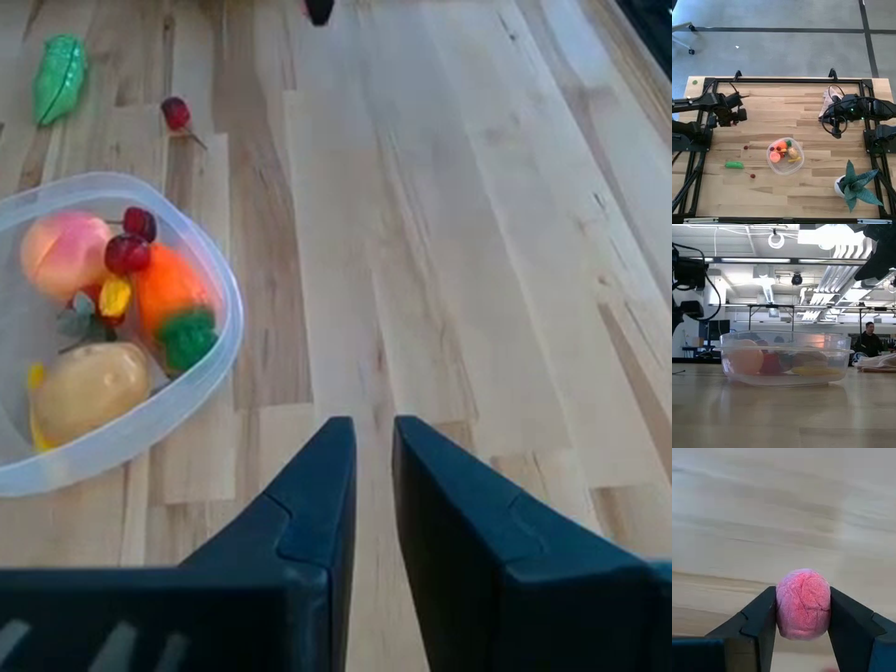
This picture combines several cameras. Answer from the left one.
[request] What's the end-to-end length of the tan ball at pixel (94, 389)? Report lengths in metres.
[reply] That's around 0.060 metres.
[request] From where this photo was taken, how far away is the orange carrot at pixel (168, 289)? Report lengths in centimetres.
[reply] Roughly 32.7 centimetres.
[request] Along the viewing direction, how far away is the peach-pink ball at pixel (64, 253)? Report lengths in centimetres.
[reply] Roughly 33.1 centimetres.
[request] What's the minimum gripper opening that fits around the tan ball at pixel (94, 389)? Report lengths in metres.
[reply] Best guess: 0.040 metres.
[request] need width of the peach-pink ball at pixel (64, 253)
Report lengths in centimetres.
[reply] I'd estimate 4.6 centimetres.
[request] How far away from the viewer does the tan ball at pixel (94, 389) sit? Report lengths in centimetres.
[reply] 28.5 centimetres or so.
